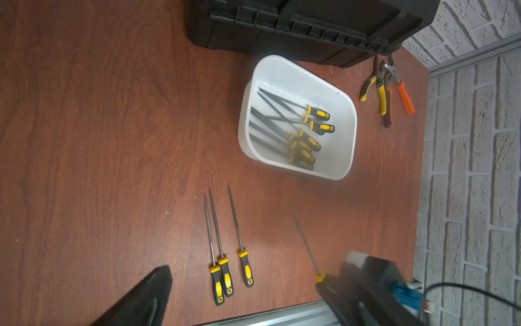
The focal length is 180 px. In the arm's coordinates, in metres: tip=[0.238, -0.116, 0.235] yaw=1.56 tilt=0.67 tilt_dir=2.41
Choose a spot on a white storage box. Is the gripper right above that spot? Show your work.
White storage box: pixel (336, 158)
Spot straight below the gripper: (191, 203)
Offset right in the picture ≈ 0.293 m
Offset up in the picture ≈ 0.074 m
Picture right, in the arm's axes = (cos(yaw), sin(yaw)) = (cos(1.56), sin(1.56)) = (0.011, 1.000)
Picture up, in the arm's axes = (-sin(yaw), cos(yaw)) = (-1.000, 0.011)
Move = offset right × picture right + offset up × picture up = 0.293 × (0.011, 1.000) + 0.074 × (-1.000, 0.011) = (-0.071, 0.294) m
Goal = tip + move = (0.238, -0.116) + (-0.071, 0.294) = (0.167, 0.178) m
Length of the move = √((-0.071)² + 0.294²) = 0.302 m
Lined up (within 0.02 m)? 0.302 ≥ 0.02, so no
